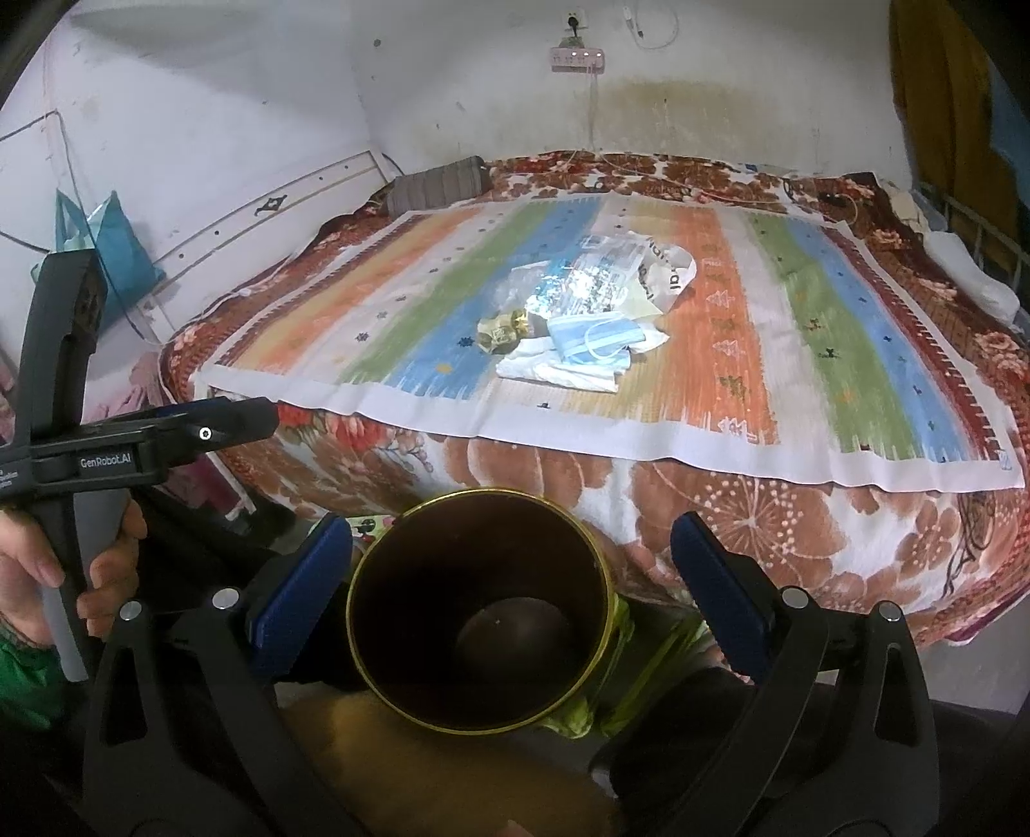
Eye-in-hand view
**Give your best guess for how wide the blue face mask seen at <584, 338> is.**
0.095 m wide.

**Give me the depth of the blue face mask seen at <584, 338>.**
Maybe 0.393 m.

